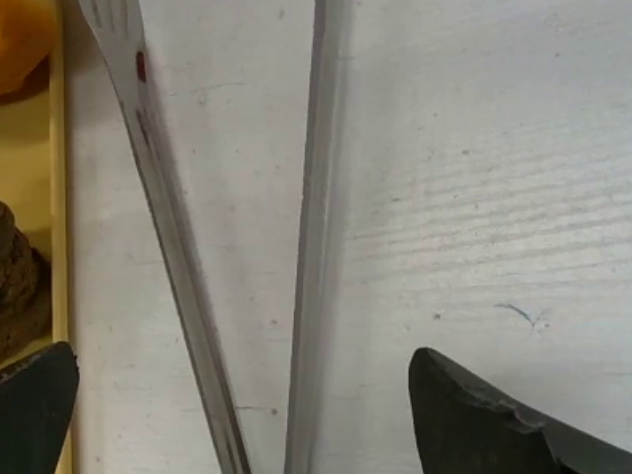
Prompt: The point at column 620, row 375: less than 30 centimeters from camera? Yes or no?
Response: yes

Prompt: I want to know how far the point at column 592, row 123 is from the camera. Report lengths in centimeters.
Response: 21.6 centimeters

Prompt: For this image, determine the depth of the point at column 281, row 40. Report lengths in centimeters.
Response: 25.8 centimeters

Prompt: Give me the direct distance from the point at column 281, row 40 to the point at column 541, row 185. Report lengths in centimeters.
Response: 11.6 centimeters

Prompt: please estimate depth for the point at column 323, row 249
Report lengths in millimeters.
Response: 242 millimeters

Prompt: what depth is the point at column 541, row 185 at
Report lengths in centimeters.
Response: 21.8 centimeters

